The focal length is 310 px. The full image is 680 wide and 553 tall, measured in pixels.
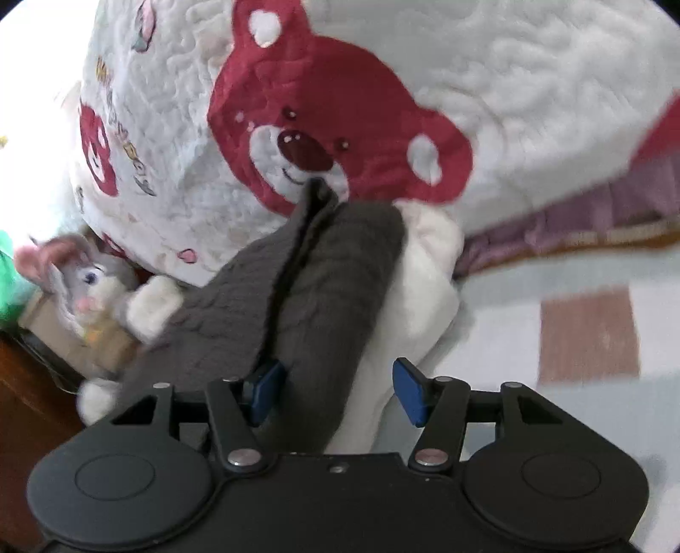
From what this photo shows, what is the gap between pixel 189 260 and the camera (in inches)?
20.24

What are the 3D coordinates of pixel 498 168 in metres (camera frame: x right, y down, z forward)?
(0.121, -0.093, 0.204)

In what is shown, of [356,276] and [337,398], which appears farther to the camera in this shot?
[356,276]

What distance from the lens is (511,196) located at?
0.706 ft

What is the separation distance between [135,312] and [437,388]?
1.756ft

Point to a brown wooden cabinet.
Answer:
(26, 403)

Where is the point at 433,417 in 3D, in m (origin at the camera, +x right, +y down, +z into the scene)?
(0.024, 0.032, 0.073)

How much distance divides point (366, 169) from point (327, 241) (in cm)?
11.3

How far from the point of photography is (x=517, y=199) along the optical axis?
0.706 ft

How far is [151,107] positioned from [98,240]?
398mm

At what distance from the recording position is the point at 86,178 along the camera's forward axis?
0.552m

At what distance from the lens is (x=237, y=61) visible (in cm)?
22.0

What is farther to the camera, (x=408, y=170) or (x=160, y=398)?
(x=408, y=170)

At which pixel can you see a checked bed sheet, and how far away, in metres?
(573,340), 0.166 metres

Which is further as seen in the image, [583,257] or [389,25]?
[583,257]

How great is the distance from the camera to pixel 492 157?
201 mm

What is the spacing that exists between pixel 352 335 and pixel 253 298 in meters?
0.059

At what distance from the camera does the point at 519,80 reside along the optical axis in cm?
14.8

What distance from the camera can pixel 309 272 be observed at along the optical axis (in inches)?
7.18
